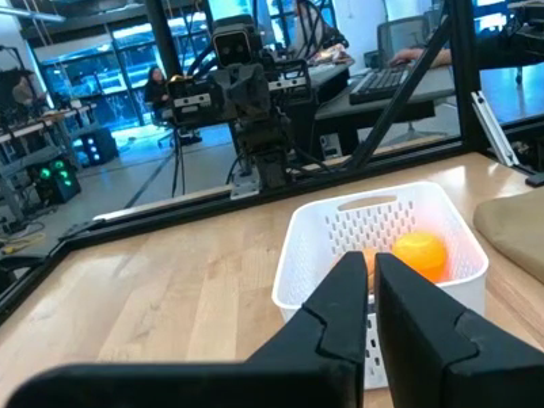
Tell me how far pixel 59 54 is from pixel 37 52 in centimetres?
21.4

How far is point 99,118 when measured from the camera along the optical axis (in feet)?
16.134

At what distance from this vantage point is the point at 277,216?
0.702 metres

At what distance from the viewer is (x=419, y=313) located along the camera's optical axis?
0.071m

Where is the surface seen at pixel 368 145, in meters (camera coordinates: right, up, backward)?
(0.173, 0.104, -0.769)

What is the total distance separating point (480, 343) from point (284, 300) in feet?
0.882

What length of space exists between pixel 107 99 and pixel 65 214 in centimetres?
156.4

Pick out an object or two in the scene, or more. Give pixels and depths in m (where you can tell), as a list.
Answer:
- orange ball (419, 252)
- tupperware (343, 228): 0.462 m

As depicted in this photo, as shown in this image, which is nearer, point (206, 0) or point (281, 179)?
point (281, 179)

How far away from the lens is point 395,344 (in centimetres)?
8.3

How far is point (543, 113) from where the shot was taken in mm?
801

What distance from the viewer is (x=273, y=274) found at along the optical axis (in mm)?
528

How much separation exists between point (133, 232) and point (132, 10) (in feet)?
14.941

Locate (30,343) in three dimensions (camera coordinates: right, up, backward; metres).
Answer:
(-0.263, -0.154, -0.525)

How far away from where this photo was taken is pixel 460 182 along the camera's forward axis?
0.642 meters

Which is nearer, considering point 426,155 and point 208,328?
point 208,328

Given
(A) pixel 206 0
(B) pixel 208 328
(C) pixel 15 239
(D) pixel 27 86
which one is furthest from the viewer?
(D) pixel 27 86

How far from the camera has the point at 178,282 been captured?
1.881 feet
